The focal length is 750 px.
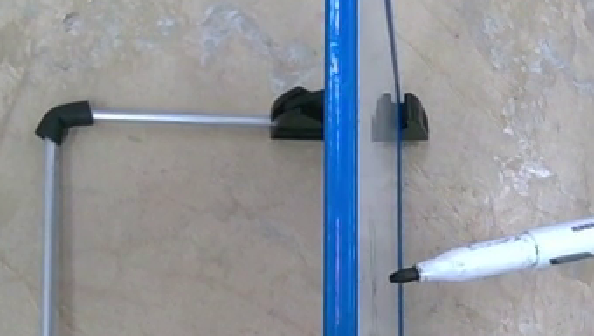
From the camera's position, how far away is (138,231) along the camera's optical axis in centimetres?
34.0

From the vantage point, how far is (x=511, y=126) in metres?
0.375

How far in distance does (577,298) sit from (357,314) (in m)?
0.267

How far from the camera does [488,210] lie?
36.2cm

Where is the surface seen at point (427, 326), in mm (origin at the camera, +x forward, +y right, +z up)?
(343, 61, -74)

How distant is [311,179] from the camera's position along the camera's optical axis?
356mm

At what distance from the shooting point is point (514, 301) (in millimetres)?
351

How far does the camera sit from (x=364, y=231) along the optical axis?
13.8 centimetres

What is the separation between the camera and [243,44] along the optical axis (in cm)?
37.0

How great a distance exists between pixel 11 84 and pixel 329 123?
0.836 ft

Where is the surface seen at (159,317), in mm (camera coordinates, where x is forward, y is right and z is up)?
(331, -59, -65)

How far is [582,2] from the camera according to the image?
1.310ft

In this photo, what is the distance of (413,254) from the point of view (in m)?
0.351

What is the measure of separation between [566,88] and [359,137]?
28.6cm

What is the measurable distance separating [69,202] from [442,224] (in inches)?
6.65

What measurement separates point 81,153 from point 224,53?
0.260ft

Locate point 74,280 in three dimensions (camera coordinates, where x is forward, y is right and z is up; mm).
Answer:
(331, -94, -49)

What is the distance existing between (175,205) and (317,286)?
0.072 meters
